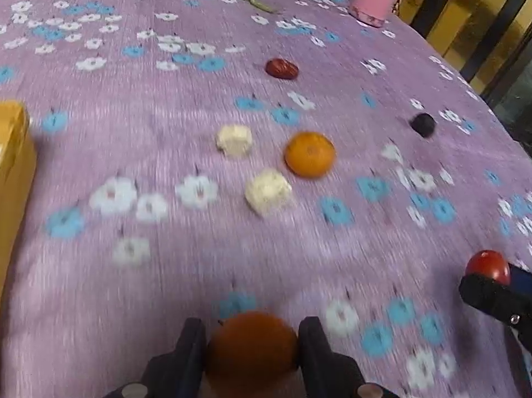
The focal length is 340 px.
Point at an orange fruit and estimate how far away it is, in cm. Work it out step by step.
Position in the image: (309, 153)
Edge pixels: (284, 150), (333, 160)
Apparent span = √((333 - 284)² + (160 - 150)²) = 50 px
Physical span ≈ 3.1 cm
Distance from the camera = focal length × physical span / apparent span = 340 × 3.1 / 50 = 21.1 cm
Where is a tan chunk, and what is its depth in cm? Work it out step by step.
Position in the image: (269, 190)
Edge pixels: (249, 204), (285, 179)
Apparent span = √((285 - 249)² + (204 - 179)²) = 44 px
Physical span ≈ 2.4 cm
Distance from the camera = focal length × physical span / apparent span = 340 × 2.4 / 44 = 18.5 cm
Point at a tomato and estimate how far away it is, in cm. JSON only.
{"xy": [488, 263], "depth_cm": 14.9}
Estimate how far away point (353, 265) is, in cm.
19.1
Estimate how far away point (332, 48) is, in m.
0.35
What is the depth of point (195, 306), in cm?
15.6
